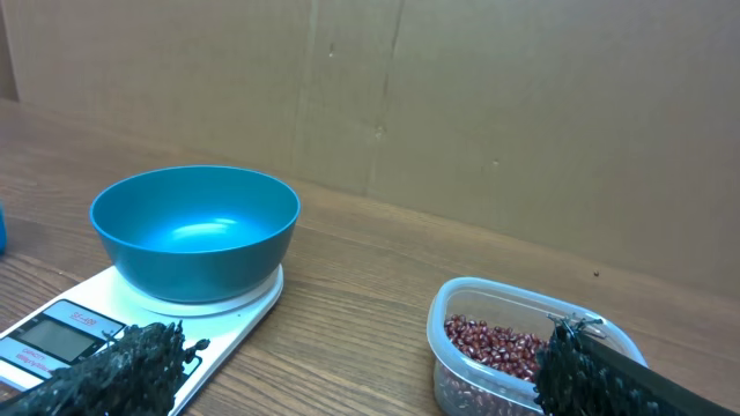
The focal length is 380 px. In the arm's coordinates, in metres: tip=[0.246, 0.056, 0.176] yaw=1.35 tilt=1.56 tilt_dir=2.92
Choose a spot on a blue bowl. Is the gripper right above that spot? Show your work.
Blue bowl: at (193, 223)
Where the gripper would land: below the picture
Offset right in the picture ~ -0.165 m
Offset up in the picture ~ 0.278 m
Picture right, in the arm's axes = (cos(yaw), sin(yaw)) = (cos(1.35), sin(1.35)) = (0.219, 0.976)
Picture up, in the arm's axes = (-sin(yaw), cos(yaw)) = (-0.976, 0.219)
Move = offset right * picture right + offset up * picture up = -0.165 * (0.219, 0.976) + 0.278 * (-0.976, 0.219) = (-0.307, -0.100) m
New position = tip + move = (0.246, 0.056) + (-0.307, -0.100) = (-0.061, -0.044) m
Distance to move = sqrt((-0.307)**2 + (-0.100)**2) = 0.323 m
Lined up (within 0.02 m)? 0.323 >= 0.02, so no
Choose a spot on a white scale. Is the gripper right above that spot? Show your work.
White scale: at (54, 336)
Where the gripper would land: below the picture
Offset right in the picture ~ -0.209 m
Offset up in the picture ~ 0.137 m
Picture right, in the arm's axes = (cos(yaw), sin(yaw)) = (cos(1.35), sin(1.35)) = (0.219, 0.976)
Picture up, in the arm's axes = (-sin(yaw), cos(yaw)) = (-0.976, 0.219)
Move = offset right * picture right + offset up * picture up = -0.209 * (0.219, 0.976) + 0.137 * (-0.976, 0.219) = (-0.179, -0.174) m
New position = tip + move = (0.246, 0.056) + (-0.179, -0.174) = (0.067, -0.118) m
Distance to move = sqrt((-0.179)**2 + (-0.174)**2) = 0.250 m
Lined up (within 0.02 m)? 0.250 >= 0.02, so no
